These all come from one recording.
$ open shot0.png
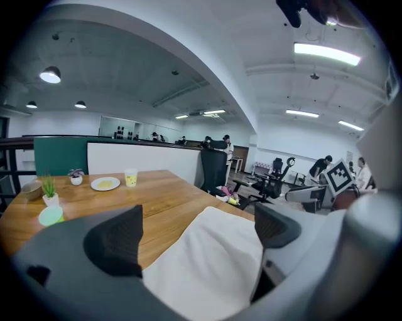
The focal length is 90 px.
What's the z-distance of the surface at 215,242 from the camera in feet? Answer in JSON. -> {"answer_ft": 0.7}
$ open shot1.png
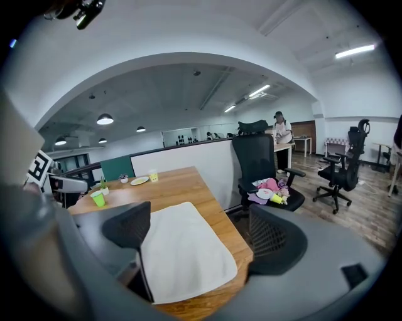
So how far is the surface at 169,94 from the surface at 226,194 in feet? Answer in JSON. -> {"answer_ft": 15.0}
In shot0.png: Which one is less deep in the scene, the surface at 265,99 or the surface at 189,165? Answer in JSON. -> {"answer": "surface at 189,165"}
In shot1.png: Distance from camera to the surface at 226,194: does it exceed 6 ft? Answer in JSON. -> {"answer": false}
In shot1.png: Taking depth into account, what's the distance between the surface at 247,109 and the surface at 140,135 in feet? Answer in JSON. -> {"answer_ft": 21.5}
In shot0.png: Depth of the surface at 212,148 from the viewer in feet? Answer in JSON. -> {"answer_ft": 4.2}
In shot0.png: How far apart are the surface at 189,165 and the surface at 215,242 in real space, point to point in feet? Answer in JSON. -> {"answer_ft": 2.9}
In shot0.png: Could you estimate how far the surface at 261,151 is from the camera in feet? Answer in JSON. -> {"answer_ft": 13.6}
